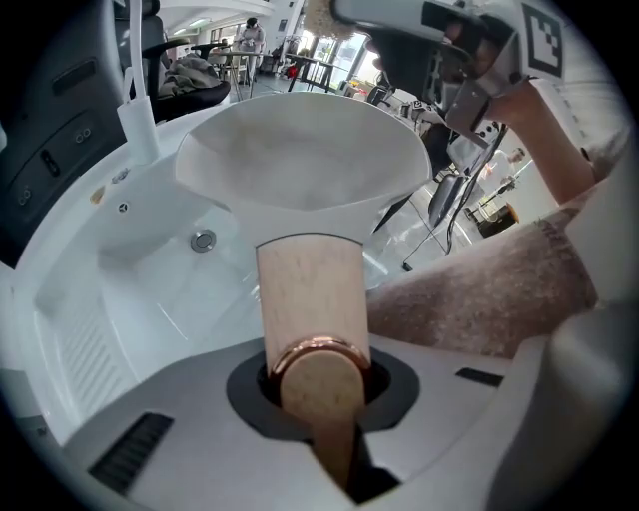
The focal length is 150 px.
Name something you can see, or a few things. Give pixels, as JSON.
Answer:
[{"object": "copper ring", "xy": [320, 343]}]

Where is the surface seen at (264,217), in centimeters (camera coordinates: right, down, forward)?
(-2.5, -1.7, 6.6)

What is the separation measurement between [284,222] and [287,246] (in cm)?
1.2

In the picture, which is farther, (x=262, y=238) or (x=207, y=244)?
(x=207, y=244)

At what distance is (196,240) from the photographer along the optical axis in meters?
0.286

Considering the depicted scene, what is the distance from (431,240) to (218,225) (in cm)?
226.3

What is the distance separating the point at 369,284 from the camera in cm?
114.4

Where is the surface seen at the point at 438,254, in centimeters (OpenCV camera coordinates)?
(156.5, -0.1, 167.8)

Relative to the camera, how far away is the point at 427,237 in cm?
174.3

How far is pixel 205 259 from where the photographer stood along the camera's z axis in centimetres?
27.5

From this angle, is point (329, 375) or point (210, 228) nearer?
point (329, 375)

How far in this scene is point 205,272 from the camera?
264mm

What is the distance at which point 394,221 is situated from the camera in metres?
1.627

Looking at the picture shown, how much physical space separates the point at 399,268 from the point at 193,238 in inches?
58.57

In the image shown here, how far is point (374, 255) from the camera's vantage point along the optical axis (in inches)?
50.74

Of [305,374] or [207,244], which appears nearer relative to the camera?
[305,374]

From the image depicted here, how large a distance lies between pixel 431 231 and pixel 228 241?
7.761 feet

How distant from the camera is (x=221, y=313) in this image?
0.241 metres
